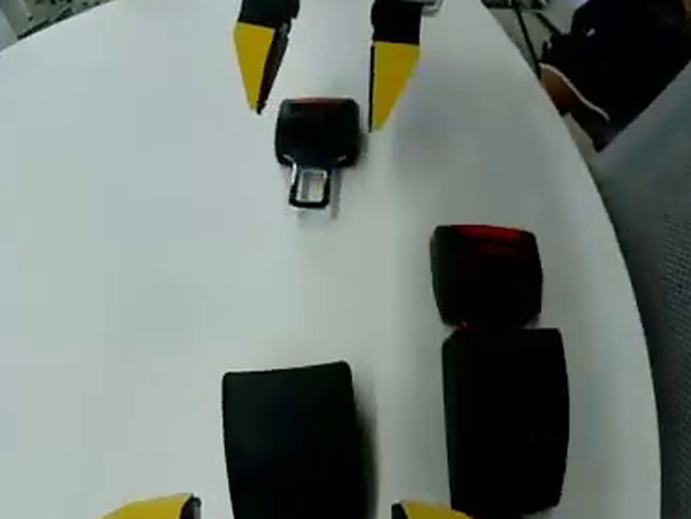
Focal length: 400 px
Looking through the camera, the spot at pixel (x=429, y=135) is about 25.0 cm away.
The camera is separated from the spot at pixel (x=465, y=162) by 23.9 cm.
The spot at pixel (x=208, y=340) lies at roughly 17.6 cm from the camera.
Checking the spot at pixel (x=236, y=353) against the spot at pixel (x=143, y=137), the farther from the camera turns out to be the spot at pixel (x=143, y=137).
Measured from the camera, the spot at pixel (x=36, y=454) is 13.7 cm away.
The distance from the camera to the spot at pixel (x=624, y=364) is 17.4 cm.
